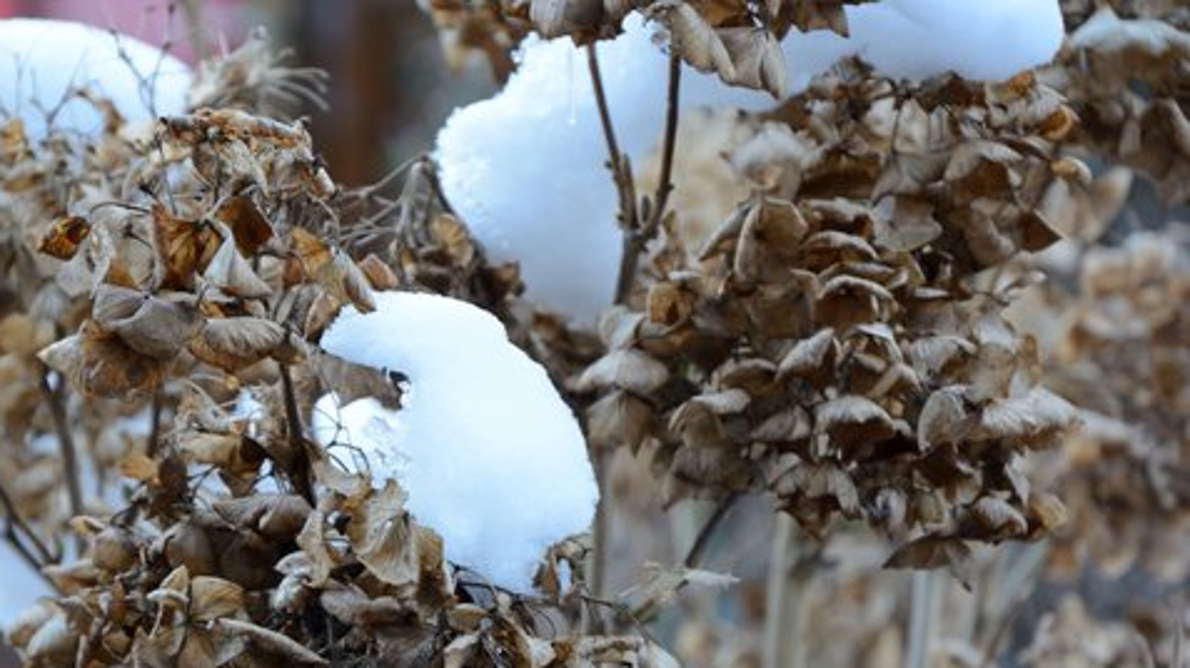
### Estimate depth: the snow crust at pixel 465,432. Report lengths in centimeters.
78.7 cm

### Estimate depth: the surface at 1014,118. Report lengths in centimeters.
86.0 cm

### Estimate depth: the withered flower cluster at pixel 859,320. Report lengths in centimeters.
82.4 cm

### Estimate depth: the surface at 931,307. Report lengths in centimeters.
84.8 cm

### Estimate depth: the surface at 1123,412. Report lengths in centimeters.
115.5 cm

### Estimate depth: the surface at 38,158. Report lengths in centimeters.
91.4 cm

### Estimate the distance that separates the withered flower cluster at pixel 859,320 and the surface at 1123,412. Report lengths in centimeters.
36.2 cm

